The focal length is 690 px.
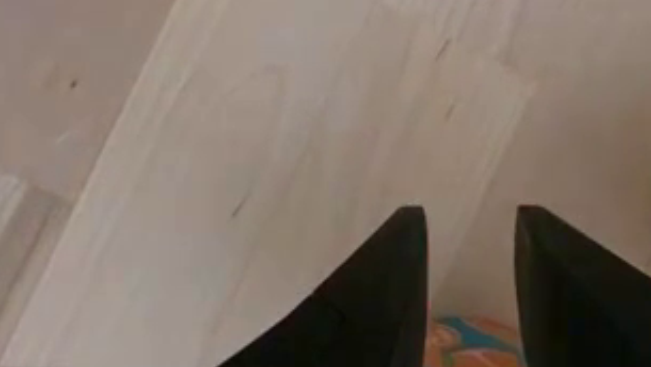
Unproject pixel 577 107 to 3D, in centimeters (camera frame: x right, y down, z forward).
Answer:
(6.5, -1.9, 17.3)

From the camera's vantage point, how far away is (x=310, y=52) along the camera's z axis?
0.178 m

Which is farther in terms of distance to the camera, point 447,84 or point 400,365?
point 447,84

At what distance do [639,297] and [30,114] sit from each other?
16.1 centimetres

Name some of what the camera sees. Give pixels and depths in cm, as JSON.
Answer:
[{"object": "orange-patterned label", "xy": [459, 359], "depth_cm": 15.3}]

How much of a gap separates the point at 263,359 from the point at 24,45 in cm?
15.0

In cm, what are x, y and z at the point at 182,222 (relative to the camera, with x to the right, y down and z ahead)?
(-3.6, 1.0, 18.6)

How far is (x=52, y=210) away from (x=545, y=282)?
0.142 metres

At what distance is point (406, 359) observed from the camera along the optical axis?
0.236 feet

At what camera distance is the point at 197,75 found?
18.1 cm

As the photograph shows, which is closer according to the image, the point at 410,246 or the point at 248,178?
the point at 410,246

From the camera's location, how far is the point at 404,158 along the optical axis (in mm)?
178

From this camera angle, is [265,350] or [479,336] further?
[479,336]

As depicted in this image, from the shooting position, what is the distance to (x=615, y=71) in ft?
0.560

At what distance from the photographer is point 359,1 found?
17.5cm

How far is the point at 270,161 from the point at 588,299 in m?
0.118

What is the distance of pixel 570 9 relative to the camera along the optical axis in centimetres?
17.0

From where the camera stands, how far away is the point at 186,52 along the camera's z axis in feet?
0.593
